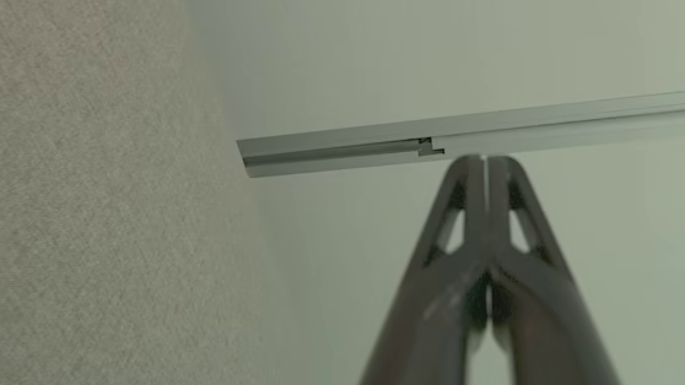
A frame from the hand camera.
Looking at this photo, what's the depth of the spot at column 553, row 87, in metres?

Approximately 0.71 m.

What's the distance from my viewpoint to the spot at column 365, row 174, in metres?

Around 0.82 m.

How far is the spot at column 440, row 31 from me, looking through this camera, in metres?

Around 0.68 m.

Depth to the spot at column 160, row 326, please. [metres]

0.32 m.

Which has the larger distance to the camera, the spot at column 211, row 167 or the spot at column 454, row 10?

The more distant is the spot at column 454, row 10.

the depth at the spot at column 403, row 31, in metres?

Around 0.69 m.

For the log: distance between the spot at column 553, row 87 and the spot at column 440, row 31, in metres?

roughly 0.16 m

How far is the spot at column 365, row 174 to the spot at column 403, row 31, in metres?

0.22 m or so.

